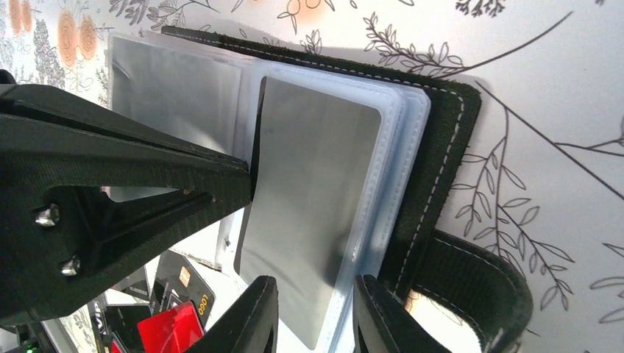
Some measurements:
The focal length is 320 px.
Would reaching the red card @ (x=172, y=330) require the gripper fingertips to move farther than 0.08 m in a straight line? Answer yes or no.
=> Yes.
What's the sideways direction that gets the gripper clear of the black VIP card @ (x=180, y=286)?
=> Right.
